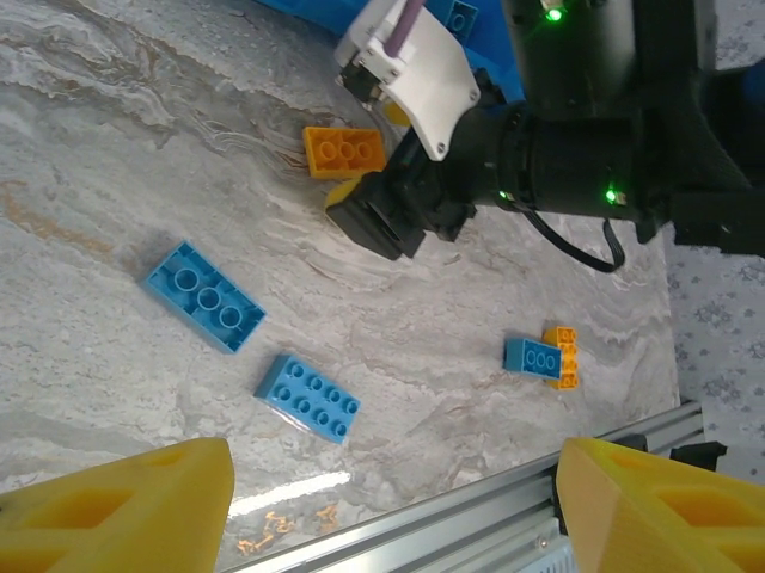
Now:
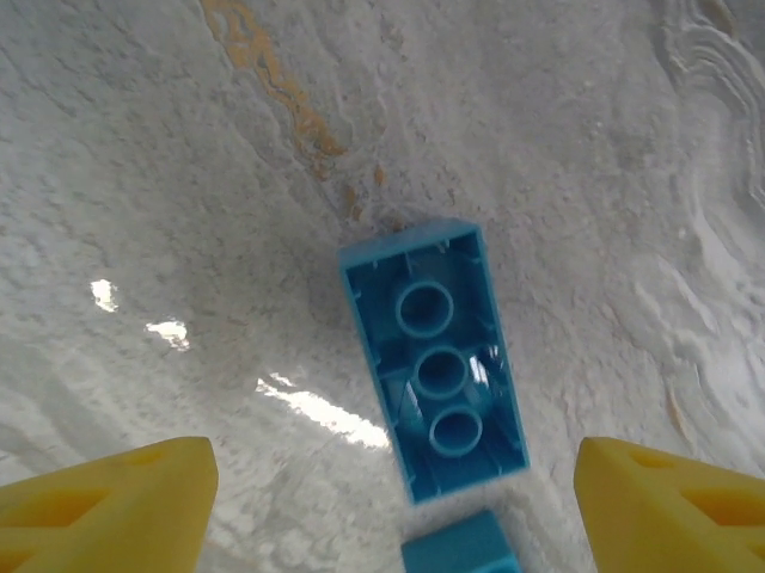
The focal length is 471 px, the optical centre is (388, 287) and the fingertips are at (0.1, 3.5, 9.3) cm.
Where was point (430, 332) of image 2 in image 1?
[194, 285]
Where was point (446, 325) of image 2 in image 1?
[198, 282]
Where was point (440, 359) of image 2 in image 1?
[206, 296]
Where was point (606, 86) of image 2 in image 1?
[200, 169]
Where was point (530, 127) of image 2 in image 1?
[181, 199]
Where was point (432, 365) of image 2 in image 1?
[205, 301]
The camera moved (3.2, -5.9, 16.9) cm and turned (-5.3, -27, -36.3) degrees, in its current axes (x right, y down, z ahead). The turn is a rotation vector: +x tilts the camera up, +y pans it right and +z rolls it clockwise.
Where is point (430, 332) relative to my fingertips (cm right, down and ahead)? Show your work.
Same point in image 1: (194, 285)
Lens distortion: small
With the camera's turn undone = (194, 285) rotated by (5.3, 27, 36.3) degrees = (461, 203)
Disparity in y = 203 - 332 = -129 px
Pixels from centre = 203 - 287 = -84 px
Depth = (focal length * move down - pixels from centre * move ahead) / disparity = (471 * (-5.9) - (-84) * 16.9) / (-129) = (-2778.9 - (-1419.6)) / (-129) = -1359.3 / (-129) = 10.5 cm
Right of the camera = (x - centre x) * depth / focal length = (430 - 388) * 10.5 / 471 = 0.9 cm
Down from the camera = (y - centre y) * depth / focal length = (332 - 287) * 10.5 / 471 = 1.0 cm
Offset = (right, down, depth) - fingertips = (0.9, 1.0, 10.5) - (0.1, 3.5, 9.3) = (0.8, -2.5, 1.2) cm
If I closed now, would that point be between the fingertips? no
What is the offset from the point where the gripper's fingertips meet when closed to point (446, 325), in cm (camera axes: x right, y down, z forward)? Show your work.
Same point in image 1: (198, 282)
Lens distortion: small
With the camera's turn undone = (198, 282) rotated by (5.3, 27, 36.3) degrees = (466, 203)
Disparity in y = 203 - 325 = -122 px
Pixels from centre = 203 - 287 = -84 px
Depth = (focal length * move down - pixels from centre * move ahead) / disparity = (471 * (-5.9) - (-84) * 16.9) / (-122) = (-2778.9 - (-1419.6)) / (-122) = -1359.3 / (-122) = 11.1 cm
Right of the camera = (x - centre x) * depth / focal length = (446 - 388) * 11.1 / 471 = 1.4 cm
Down from the camera = (y - centre y) * depth / focal length = (325 - 287) * 11.1 / 471 = 0.9 cm
Offset = (right, down, depth) - fingertips = (1.4, 0.9, 11.1) - (0.1, 3.5, 9.3) = (1.3, -2.6, 1.8) cm
If I closed now, would that point be between the fingertips? no
